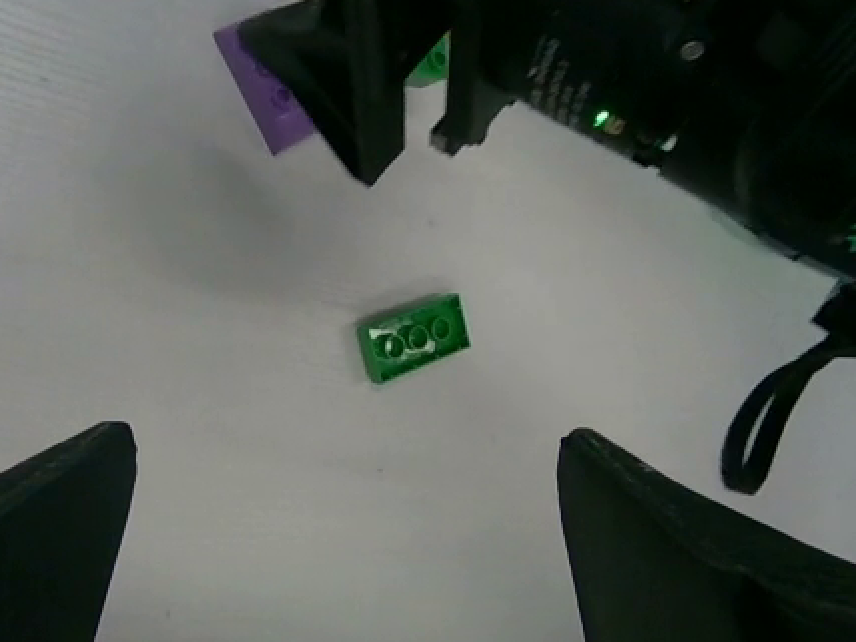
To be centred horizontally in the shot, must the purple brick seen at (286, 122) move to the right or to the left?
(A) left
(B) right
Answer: (B)
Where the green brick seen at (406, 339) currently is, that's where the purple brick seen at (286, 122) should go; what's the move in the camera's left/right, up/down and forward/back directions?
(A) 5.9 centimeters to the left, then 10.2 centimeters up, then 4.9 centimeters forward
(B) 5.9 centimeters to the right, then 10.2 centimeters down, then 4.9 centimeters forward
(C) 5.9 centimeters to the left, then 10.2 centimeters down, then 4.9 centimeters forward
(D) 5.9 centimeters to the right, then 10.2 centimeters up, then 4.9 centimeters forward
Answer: (B)
